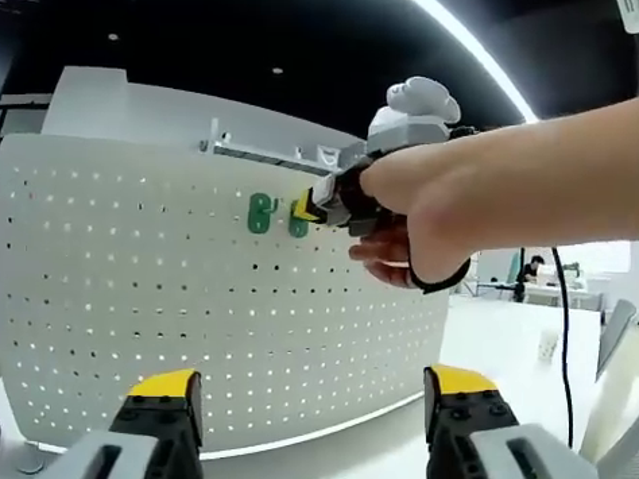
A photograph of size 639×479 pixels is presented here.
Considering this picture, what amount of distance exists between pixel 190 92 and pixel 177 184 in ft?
9.494

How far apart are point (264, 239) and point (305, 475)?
11.72 inches

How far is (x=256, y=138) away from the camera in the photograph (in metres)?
2.871

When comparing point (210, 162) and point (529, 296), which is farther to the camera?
point (529, 296)

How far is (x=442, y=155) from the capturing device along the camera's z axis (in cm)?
13.3

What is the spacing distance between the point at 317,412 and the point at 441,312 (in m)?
0.304

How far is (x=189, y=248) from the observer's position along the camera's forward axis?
0.869 feet

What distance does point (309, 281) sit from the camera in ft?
1.122

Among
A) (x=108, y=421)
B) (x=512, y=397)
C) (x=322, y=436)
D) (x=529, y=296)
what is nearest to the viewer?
(x=108, y=421)

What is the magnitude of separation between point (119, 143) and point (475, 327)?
1.274 m

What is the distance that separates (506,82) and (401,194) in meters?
2.785

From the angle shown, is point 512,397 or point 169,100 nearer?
point 512,397

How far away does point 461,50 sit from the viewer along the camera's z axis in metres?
1.933

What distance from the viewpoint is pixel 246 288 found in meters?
0.299

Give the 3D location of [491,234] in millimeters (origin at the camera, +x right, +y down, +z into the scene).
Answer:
(80, -2, 116)

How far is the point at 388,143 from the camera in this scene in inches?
7.87

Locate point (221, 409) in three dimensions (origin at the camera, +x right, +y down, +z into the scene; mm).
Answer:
(-114, 201, 280)

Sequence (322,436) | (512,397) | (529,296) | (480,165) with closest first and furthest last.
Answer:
(480,165), (322,436), (512,397), (529,296)

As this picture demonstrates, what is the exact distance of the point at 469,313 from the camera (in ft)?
4.252

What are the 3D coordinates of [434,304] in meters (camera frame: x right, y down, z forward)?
(0.216, 0.120, 0.493)

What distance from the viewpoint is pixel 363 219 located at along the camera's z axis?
241mm

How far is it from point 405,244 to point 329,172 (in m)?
2.640
